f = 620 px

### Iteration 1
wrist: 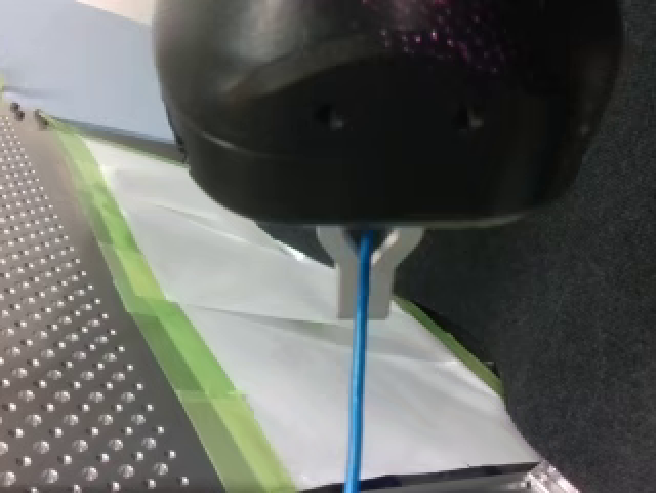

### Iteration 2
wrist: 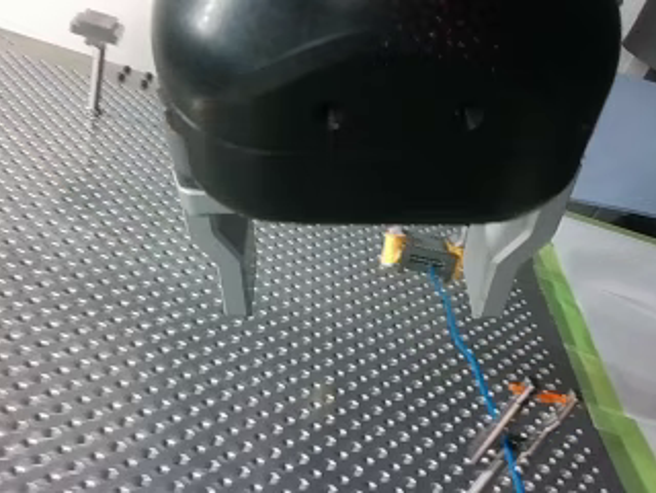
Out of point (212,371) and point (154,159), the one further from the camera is point (154,159).
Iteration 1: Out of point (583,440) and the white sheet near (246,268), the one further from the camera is the white sheet near (246,268).
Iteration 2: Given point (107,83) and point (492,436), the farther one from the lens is point (107,83).
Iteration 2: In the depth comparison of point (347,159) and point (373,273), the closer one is point (347,159).
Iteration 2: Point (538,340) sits 64.4 cm from the camera.
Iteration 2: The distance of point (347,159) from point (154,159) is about 63.5 cm.
